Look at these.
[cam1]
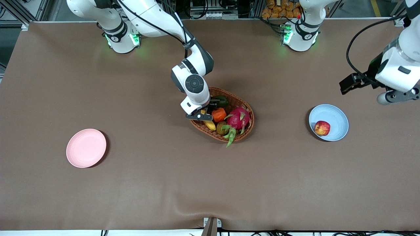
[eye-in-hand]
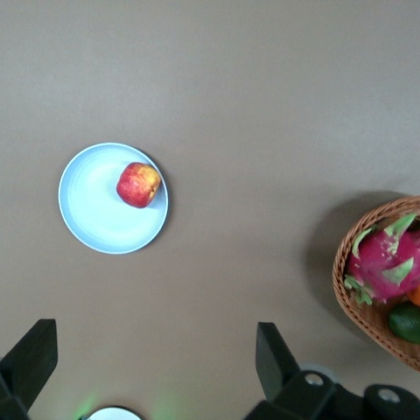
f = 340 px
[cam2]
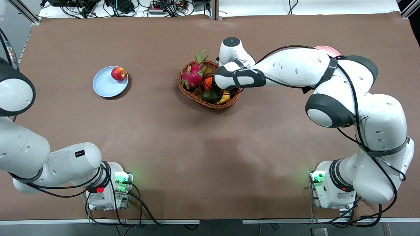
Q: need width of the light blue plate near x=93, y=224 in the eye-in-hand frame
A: 198 mm.
